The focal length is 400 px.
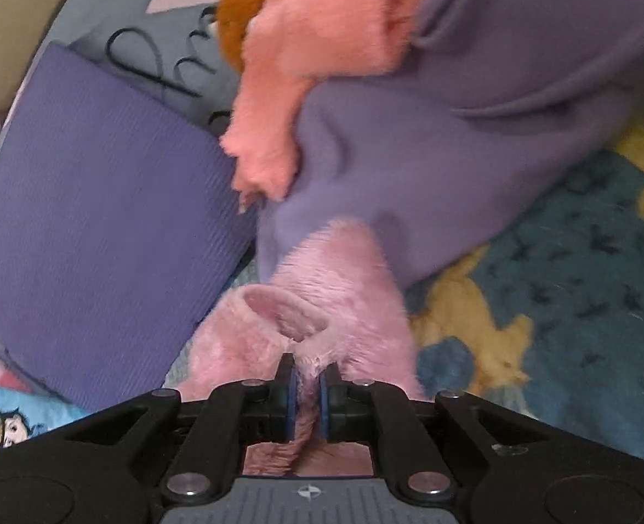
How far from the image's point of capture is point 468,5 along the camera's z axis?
5.76 inches

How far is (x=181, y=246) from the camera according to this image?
1.642 ft

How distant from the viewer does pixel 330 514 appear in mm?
49

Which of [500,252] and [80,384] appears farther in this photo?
[80,384]

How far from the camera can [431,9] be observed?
0.166 meters

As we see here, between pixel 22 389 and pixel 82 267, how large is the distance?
1.039 feet

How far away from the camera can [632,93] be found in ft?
0.484

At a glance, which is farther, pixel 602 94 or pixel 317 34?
pixel 317 34

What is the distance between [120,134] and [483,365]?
478 mm

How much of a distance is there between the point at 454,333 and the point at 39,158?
545 millimetres

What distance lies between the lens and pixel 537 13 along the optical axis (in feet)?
0.439

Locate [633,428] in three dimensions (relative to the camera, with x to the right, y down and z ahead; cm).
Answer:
(11.1, 5.8, 10.4)

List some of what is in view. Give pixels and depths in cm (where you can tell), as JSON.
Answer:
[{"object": "purple garment", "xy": [474, 106], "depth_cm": 19.5}, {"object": "orange plush", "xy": [250, 13]}]

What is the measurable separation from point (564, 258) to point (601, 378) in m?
0.060

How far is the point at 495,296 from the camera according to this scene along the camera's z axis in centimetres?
18.6

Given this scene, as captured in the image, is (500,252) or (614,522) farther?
(500,252)

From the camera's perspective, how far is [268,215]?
393mm

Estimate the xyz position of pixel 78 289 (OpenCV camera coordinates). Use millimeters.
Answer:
(-349, 39, 509)
